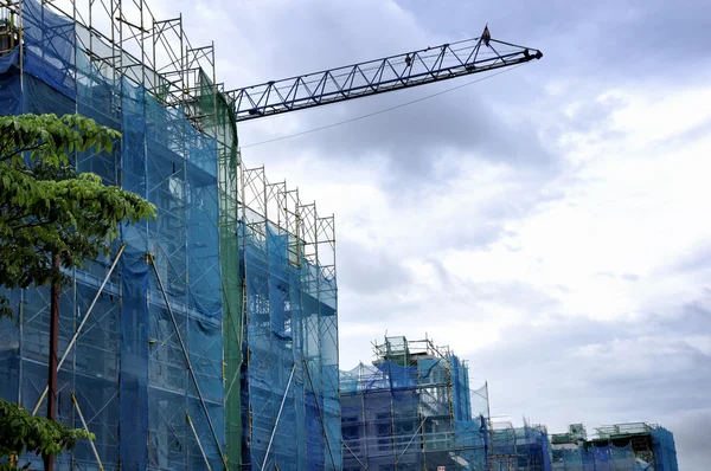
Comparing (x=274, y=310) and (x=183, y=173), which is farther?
(x=274, y=310)

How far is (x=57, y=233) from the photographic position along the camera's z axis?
15.3 m

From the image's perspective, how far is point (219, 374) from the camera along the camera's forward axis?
2994 cm

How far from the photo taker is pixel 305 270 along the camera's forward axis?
137 ft

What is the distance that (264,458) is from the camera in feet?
108

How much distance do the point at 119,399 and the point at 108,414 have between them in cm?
49

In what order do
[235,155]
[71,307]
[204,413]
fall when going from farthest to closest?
1. [235,155]
2. [204,413]
3. [71,307]

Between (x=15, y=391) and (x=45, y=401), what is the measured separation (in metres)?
1.39

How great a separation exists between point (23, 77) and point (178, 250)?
6.86 meters

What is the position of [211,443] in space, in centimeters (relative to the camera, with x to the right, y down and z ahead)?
(-406, 587, 2908)

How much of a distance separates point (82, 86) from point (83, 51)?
1020mm

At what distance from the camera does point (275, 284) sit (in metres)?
38.0

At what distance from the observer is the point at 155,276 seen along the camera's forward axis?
27.1m

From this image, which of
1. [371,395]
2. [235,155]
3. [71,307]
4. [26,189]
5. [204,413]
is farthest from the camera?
[371,395]

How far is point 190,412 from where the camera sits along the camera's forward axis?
28.3 meters

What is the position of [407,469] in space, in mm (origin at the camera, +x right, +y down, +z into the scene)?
(2462, 11180, 49219)

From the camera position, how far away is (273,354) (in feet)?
117

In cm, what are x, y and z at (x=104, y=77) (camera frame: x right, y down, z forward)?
(-674, -425, 2770)

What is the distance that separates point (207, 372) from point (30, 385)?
7165 mm

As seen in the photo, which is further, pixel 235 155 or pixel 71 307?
pixel 235 155

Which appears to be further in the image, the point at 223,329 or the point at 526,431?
the point at 526,431

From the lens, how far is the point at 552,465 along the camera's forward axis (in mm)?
63125

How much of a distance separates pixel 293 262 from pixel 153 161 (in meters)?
13.0
